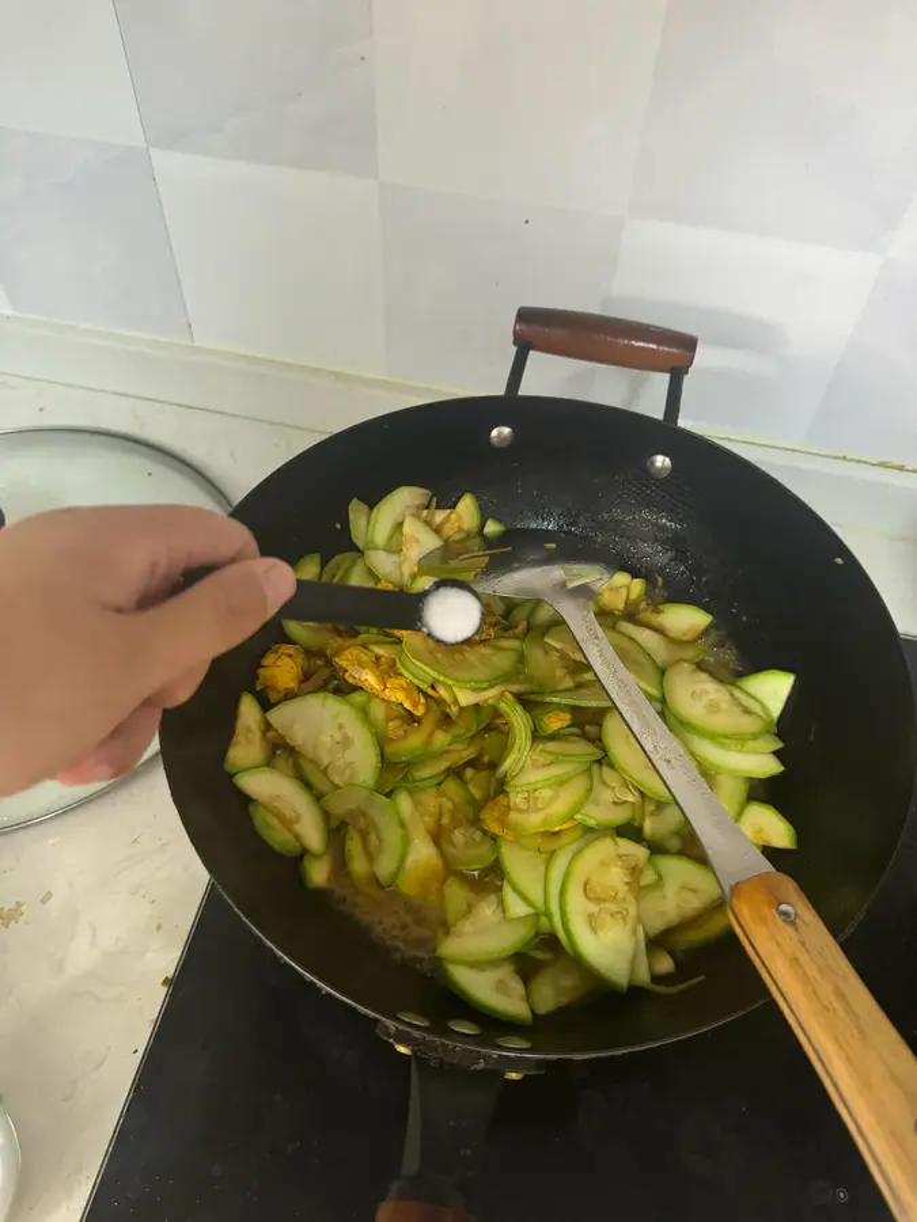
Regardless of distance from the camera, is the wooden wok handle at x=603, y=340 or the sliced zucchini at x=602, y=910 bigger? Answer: the wooden wok handle
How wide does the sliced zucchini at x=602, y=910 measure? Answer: 32mm
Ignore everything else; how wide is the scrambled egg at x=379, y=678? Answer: 19mm
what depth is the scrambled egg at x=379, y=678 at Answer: 580mm
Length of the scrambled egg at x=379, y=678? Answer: 50mm
